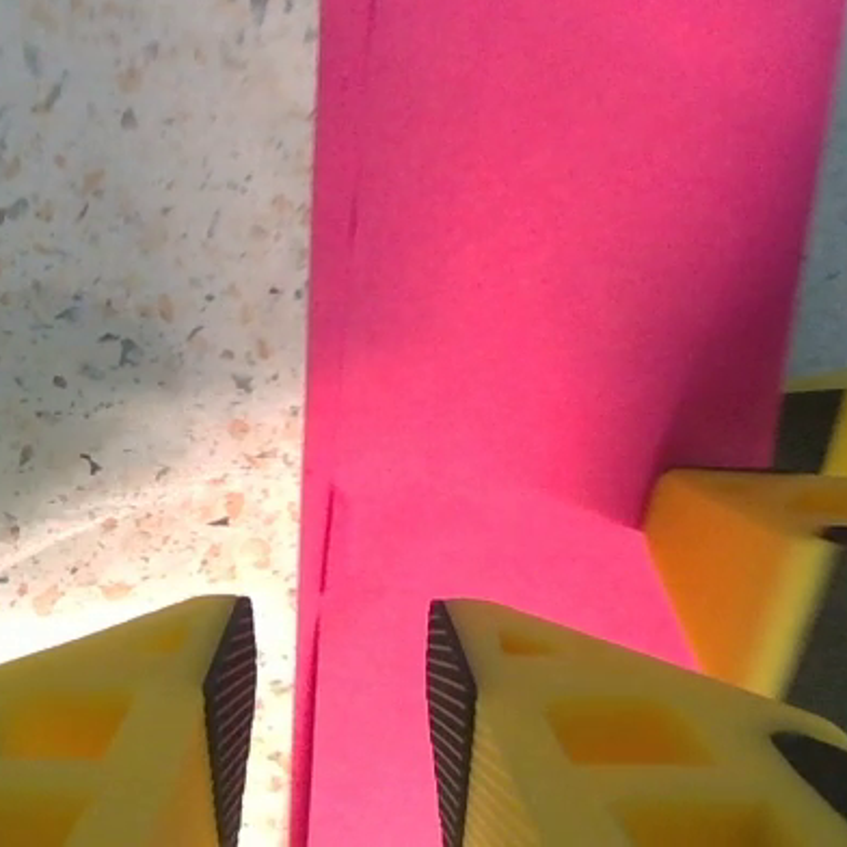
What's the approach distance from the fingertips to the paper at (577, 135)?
65 millimeters
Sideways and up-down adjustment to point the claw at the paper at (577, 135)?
right: 36 millimeters, then up: 40 millimeters
